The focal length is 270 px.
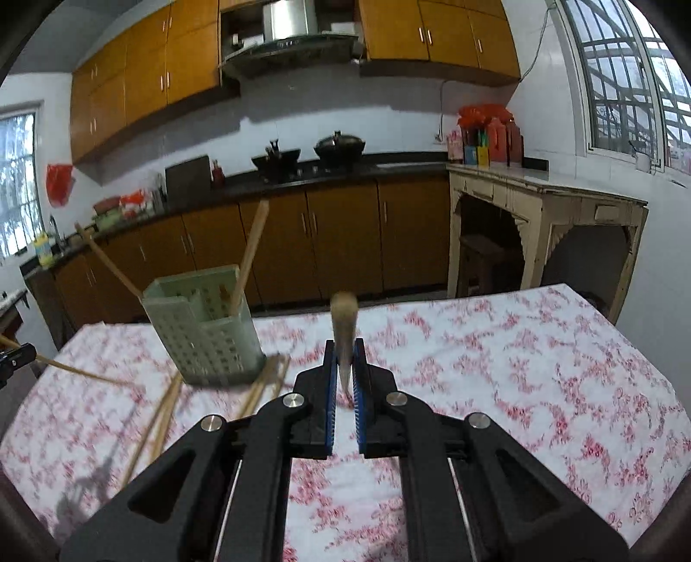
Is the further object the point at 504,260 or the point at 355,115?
the point at 355,115

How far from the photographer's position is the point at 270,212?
1361 millimetres

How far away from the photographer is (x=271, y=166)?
1.417 m

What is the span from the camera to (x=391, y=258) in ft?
4.984

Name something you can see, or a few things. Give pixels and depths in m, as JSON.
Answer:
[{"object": "cream side table", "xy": [539, 207], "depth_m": 0.598}, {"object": "stove", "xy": [305, 171], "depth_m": 1.515}, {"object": "floral tablecloth", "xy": [517, 366], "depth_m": 0.291}, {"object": "pale green perforated utensil holder", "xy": [204, 333], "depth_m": 0.275}]

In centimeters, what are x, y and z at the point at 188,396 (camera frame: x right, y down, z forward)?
(-21.5, 15.9, 29.7)

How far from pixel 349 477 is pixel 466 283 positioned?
4.326 feet

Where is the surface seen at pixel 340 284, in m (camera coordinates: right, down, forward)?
(-0.025, 0.019, 1.585)

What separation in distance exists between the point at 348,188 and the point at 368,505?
1340mm

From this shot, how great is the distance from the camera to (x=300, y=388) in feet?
0.283

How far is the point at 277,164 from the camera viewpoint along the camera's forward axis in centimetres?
140.4

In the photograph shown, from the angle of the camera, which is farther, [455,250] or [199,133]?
[199,133]

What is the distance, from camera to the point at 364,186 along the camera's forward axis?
1.327 m

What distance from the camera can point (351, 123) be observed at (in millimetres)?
1652

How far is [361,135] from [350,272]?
3.274 feet

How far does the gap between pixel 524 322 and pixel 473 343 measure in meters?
0.117

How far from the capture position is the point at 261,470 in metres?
0.048

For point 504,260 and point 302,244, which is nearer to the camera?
point 504,260
